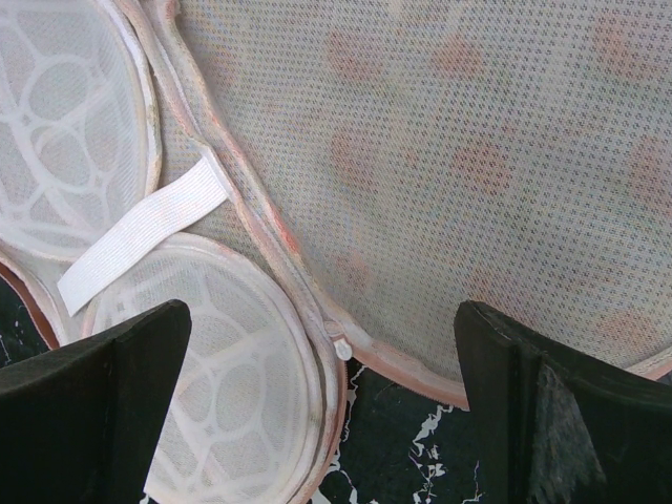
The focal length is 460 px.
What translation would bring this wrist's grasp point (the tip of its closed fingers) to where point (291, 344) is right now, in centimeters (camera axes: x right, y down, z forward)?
(-1.5, 2.4, 6.0)

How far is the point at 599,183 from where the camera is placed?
168mm

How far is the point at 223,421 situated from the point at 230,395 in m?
0.02

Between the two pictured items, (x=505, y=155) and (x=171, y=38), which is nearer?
(x=505, y=155)

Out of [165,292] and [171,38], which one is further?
[165,292]

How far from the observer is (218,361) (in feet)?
0.81

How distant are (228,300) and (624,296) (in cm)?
17.1

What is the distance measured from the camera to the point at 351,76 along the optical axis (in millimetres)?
196

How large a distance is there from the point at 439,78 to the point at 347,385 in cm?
14.0

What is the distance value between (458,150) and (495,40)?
43 mm

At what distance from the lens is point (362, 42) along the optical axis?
0.19m

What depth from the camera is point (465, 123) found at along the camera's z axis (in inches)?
7.17

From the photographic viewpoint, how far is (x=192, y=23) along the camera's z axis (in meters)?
0.22

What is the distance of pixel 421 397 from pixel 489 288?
6.2cm

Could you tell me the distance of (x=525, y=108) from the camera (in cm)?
17.3

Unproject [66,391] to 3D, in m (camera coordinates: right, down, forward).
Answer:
(-0.048, 0.025, 0.081)

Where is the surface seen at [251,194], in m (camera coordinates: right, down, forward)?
(-0.039, -0.026, 0.210)

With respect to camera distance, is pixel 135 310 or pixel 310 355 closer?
pixel 310 355

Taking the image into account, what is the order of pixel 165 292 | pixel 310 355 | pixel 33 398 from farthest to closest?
pixel 165 292
pixel 310 355
pixel 33 398

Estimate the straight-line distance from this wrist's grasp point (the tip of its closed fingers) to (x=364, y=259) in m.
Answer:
0.06

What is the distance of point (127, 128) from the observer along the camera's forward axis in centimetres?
23.3

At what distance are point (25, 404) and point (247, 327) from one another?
155 mm

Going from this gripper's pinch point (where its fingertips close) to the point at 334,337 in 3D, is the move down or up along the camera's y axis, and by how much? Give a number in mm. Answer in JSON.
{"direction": "down", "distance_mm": 20}

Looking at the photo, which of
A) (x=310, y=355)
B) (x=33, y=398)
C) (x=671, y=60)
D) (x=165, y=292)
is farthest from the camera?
(x=165, y=292)

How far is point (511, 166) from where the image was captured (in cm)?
17.8

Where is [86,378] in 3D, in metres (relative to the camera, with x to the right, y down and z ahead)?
(-0.048, 0.024, 0.088)

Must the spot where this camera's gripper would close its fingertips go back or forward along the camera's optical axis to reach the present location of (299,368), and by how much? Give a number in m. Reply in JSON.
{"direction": "forward", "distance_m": 0.059}
